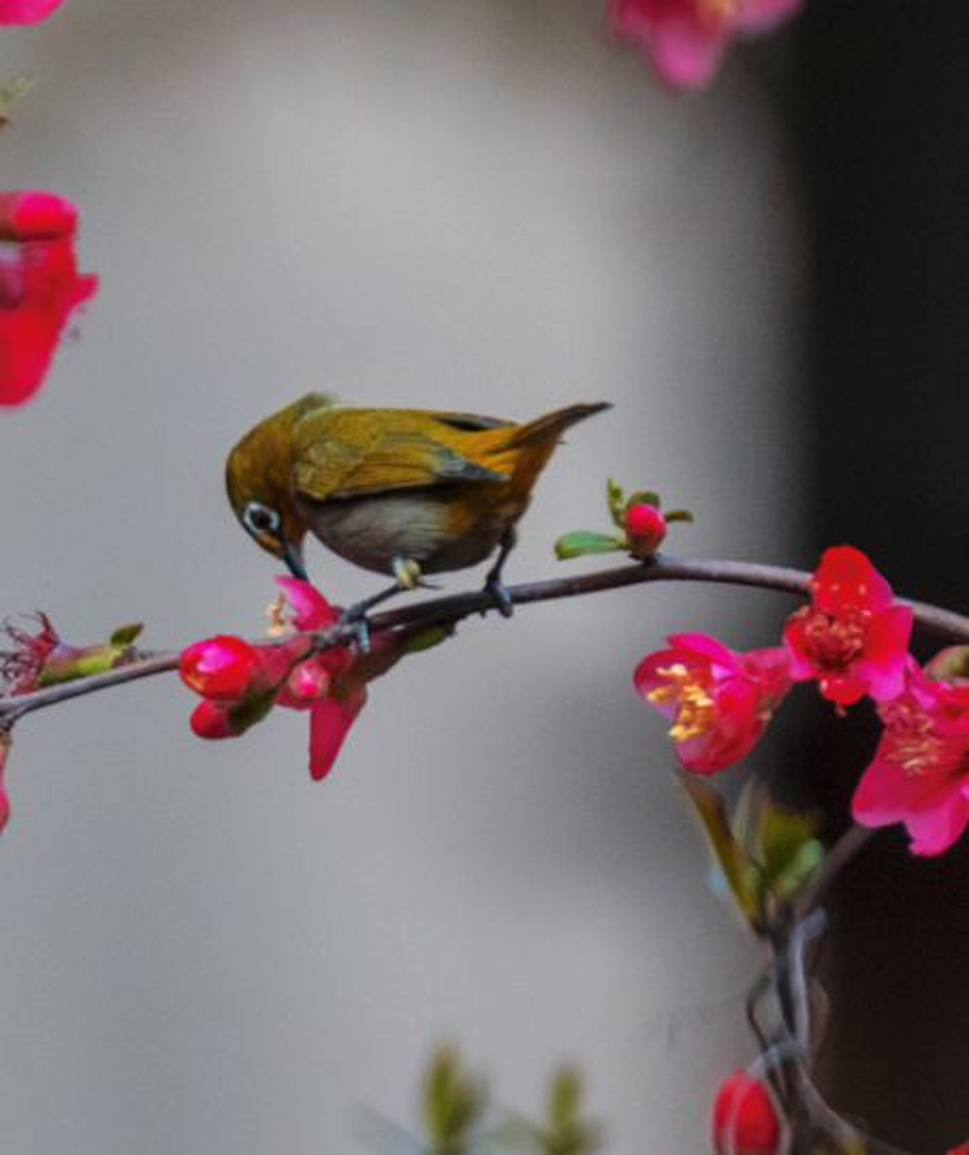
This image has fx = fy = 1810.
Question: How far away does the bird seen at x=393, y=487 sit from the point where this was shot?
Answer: 39 cm

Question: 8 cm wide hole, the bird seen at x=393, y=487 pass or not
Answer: yes

